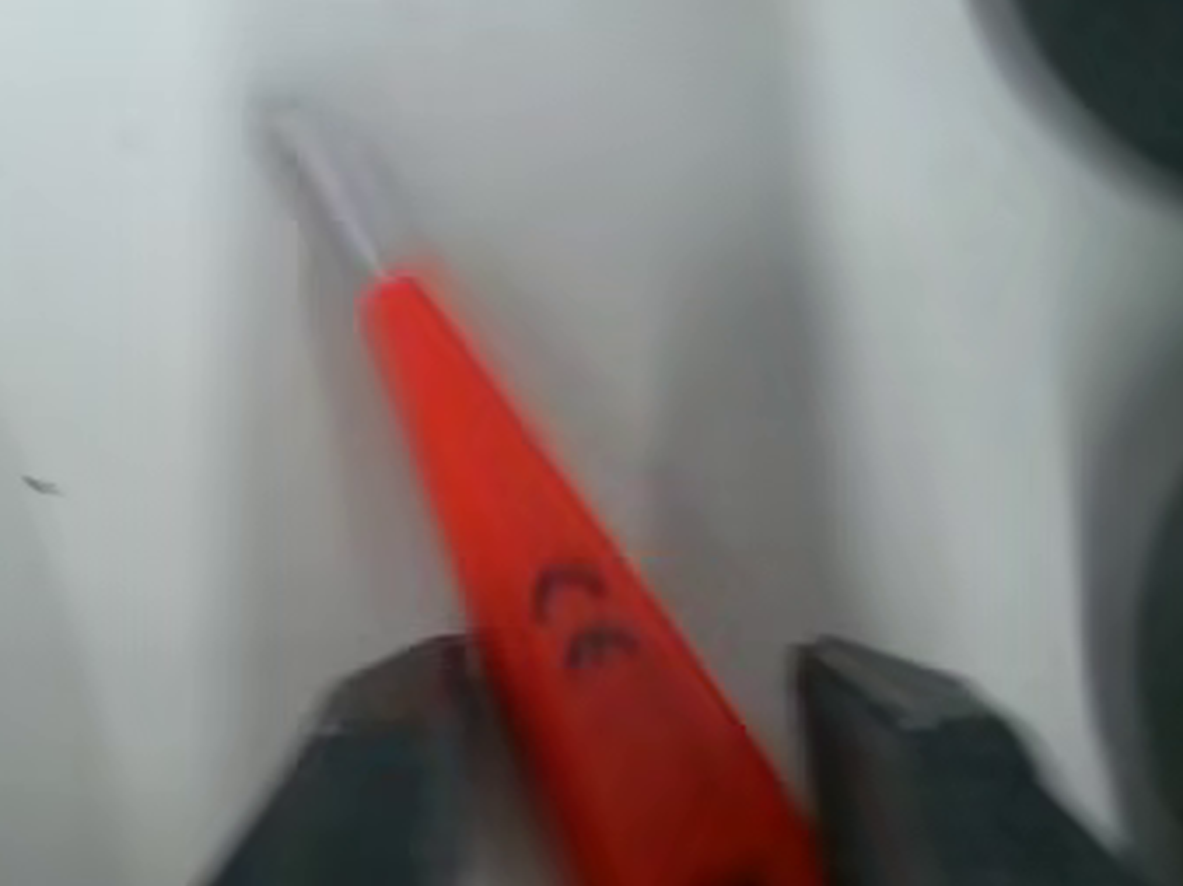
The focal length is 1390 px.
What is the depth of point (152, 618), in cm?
10.0
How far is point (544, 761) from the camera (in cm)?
9.8
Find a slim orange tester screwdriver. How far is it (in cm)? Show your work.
Position in the image: (628, 828)
Edges: (531, 780), (726, 699)
Size in the image = √((726 - 531)² + (780 - 699)²) = 211 px
Actual size ≈ 1.5 cm
Depth = focal length × actual size / size in the image = 1390 × 1.5 / 211 = 9.9 cm
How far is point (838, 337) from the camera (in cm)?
11.0
